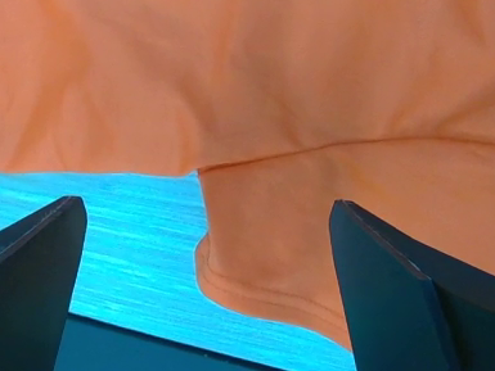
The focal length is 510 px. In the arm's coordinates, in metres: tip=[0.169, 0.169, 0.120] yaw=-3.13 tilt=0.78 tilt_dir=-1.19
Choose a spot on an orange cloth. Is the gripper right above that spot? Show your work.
Orange cloth: at (381, 25)
Spot straight below the gripper: (281, 156)
Error right in the picture ≈ 0.044 m
Error up in the picture ≈ 0.063 m
Picture right, in the arm's axes = (cos(yaw), sin(yaw)) = (cos(-3.13), sin(-3.13)) = (-1.000, -0.012)
Picture up, in the arm's axes = (-sin(yaw), cos(yaw)) = (0.012, -1.000)
Move = error right × picture right + error up × picture up = 0.044 × (-1.000, -0.012) + 0.063 × (0.012, -1.000) = (-0.043, -0.064) m
New position = tip + move = (0.169, 0.169) + (-0.043, -0.064) = (0.126, 0.105) m
Distance to move = √((-0.043)² + (-0.064)²) = 0.077 m
Lined up (within 0.02 m)? 0.077 ≥ 0.02, so no
